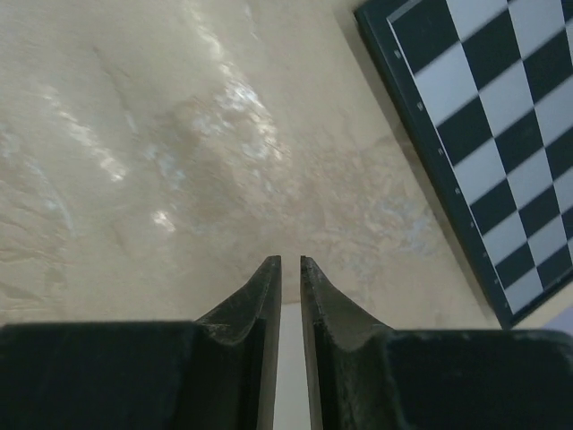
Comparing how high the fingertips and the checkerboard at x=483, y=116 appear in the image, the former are lower.
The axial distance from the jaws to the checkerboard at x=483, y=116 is 12.1 cm.
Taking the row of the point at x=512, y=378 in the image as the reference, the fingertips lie above it.
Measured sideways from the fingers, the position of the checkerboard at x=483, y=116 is 12.8 cm right.
